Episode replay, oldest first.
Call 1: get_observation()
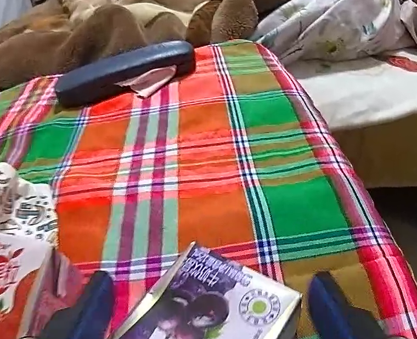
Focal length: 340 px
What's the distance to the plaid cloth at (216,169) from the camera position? 21.8 centimetres
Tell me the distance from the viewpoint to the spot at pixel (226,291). 11.2 centimetres
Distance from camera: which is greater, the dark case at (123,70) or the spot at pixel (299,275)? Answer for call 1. The dark case at (123,70)
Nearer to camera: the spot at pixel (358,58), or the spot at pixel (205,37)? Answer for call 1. The spot at pixel (205,37)
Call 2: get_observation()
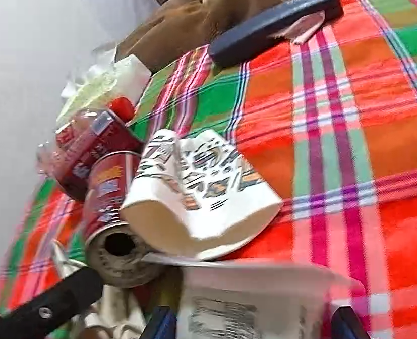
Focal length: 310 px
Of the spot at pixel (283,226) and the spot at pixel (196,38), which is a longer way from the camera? The spot at pixel (196,38)
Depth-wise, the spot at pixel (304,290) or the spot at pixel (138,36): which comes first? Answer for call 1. The spot at pixel (304,290)
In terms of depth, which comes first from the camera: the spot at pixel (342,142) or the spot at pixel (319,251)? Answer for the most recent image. The spot at pixel (319,251)
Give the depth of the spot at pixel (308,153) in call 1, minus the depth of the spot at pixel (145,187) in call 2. 7.5 centimetres
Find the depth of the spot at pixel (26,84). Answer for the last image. 117.0 centimetres
